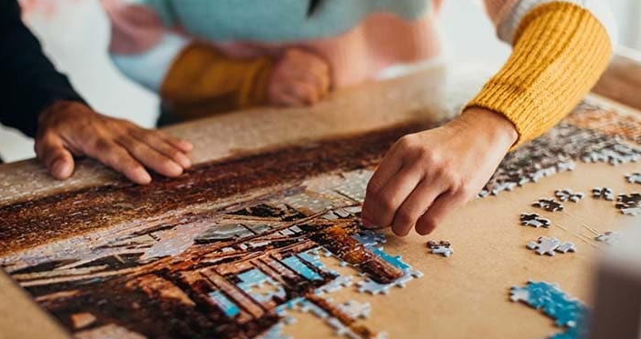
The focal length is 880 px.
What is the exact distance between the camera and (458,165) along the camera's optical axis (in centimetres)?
109

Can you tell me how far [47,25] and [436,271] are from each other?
1.66 m

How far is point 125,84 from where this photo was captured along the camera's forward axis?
2.59 m

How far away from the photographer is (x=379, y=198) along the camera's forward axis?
107 centimetres

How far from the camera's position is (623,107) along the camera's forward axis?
1478 mm

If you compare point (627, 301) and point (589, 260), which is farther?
point (589, 260)

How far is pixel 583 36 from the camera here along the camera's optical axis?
4.18 feet

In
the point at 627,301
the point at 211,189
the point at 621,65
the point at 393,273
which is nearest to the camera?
the point at 627,301

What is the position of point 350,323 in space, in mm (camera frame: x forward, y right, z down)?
(902, 31, 158)

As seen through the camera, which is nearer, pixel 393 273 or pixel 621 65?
pixel 393 273

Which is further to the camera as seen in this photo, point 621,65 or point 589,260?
point 621,65

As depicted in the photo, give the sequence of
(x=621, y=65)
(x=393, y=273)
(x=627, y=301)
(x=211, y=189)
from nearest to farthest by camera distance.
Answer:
(x=627, y=301) → (x=393, y=273) → (x=211, y=189) → (x=621, y=65)

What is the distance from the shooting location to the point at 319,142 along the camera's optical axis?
137 centimetres

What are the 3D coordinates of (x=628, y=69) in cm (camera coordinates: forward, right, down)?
(159, 55, -18)

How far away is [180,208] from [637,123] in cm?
75

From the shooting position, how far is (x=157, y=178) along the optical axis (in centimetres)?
125

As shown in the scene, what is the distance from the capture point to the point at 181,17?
1.67 m

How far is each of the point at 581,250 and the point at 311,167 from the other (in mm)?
410

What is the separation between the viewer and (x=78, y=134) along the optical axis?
1.32 metres

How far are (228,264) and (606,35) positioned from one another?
27.0 inches

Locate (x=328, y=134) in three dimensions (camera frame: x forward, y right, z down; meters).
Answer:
(1.40, 0.01, -0.06)

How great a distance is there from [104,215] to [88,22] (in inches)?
55.1

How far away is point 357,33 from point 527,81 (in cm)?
50
